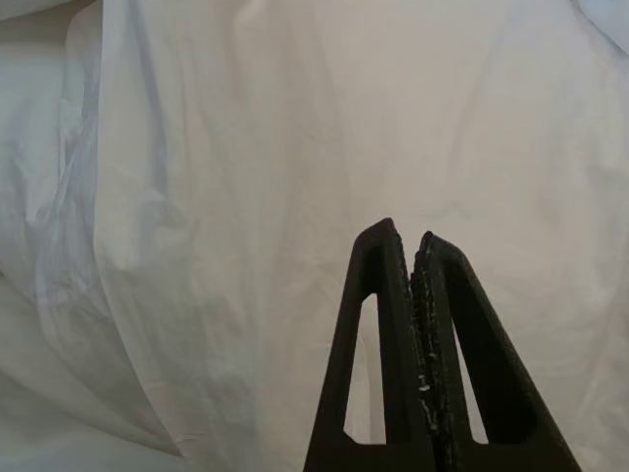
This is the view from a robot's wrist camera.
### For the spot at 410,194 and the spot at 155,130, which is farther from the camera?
The spot at 410,194

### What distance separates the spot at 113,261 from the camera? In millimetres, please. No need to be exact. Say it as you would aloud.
Two hundred thirty-seven millimetres

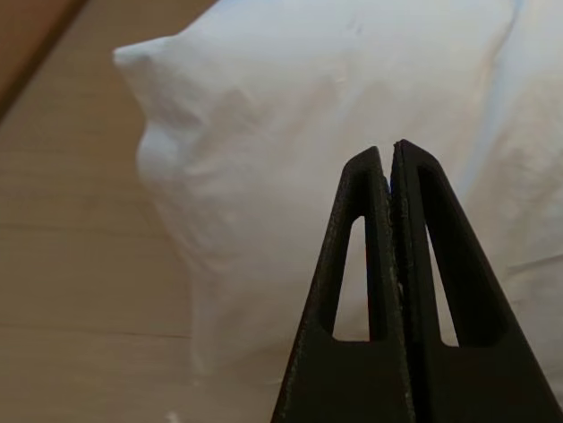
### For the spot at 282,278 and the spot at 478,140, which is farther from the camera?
The spot at 282,278

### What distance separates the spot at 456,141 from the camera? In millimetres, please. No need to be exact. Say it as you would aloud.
Four hundred fifty-one millimetres

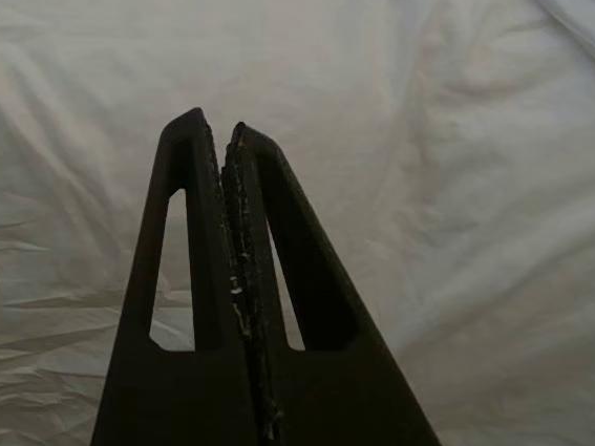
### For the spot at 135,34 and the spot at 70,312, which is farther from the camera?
The spot at 70,312

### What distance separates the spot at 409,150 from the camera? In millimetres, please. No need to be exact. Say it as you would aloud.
Three hundred eighty-three millimetres

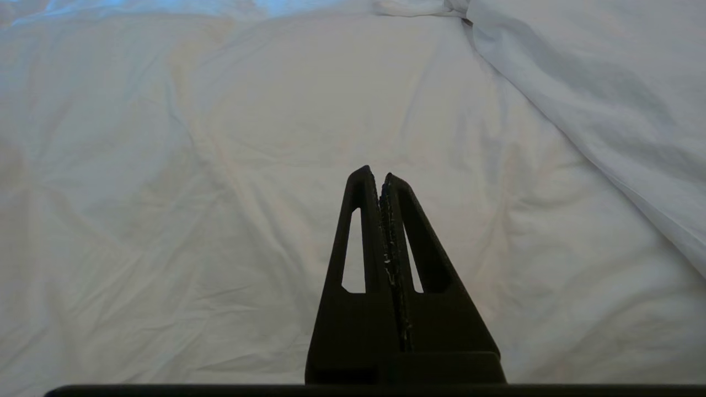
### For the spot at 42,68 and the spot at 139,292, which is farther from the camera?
The spot at 42,68

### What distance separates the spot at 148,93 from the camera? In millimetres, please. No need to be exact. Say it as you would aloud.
Three hundred seventy-two millimetres

